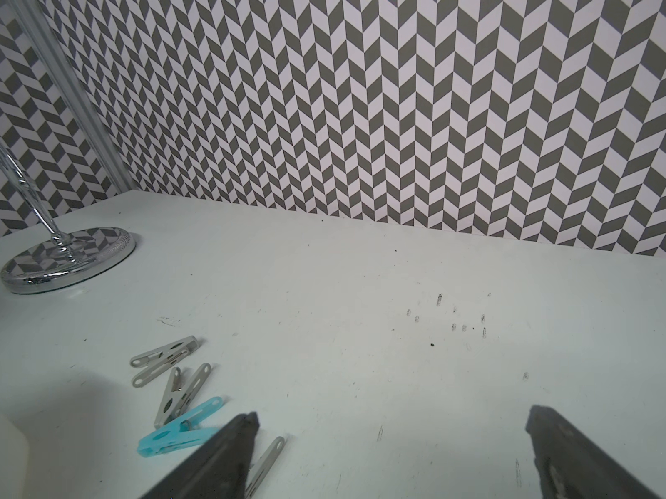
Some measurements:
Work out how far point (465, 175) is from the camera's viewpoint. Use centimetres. 39.5
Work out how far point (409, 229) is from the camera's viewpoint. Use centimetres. 44.6
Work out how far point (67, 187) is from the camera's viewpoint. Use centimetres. 72.9
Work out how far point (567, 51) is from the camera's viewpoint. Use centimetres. 28.8
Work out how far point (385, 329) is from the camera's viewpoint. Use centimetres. 28.9
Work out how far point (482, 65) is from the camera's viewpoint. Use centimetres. 33.2
